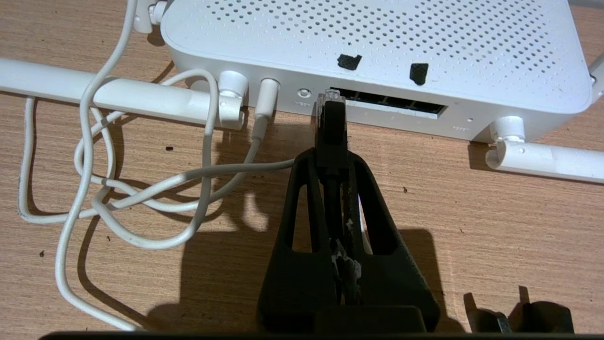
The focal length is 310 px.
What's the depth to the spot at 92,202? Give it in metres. About 0.107 m.
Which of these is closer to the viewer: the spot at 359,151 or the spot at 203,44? I'd say the spot at 203,44.
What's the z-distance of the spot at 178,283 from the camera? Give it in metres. 0.125 m from the camera.
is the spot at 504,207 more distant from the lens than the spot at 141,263 yes
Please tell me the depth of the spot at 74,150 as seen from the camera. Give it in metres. Estimated at 0.142 m.
